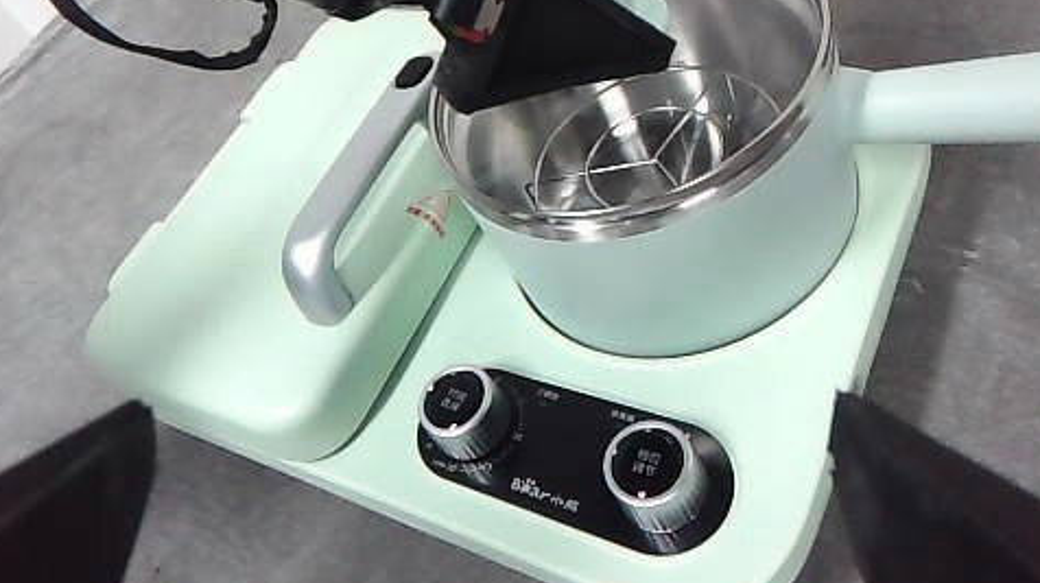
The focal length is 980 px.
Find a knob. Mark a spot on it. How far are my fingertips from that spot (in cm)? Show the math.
Where the fingertips would meet: pixel (499, 429), depth ≈ 12.3 cm
Knob: pixel (466, 409), depth ≈ 38.7 cm
Ahead = object depth − fingertip depth = 38.7 − 12.3 = 26.4 cm
Right of the fingertips ≈ -1.1 cm
Down from the fingertips ≈ 5.6 cm
Straight-line distance = √(ahead² + right² + down²) = √(26.4² + (-1.1)² + 5.6²) = 27.0 cm
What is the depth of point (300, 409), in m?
0.407
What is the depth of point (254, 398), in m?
0.418
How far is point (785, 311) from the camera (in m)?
0.382
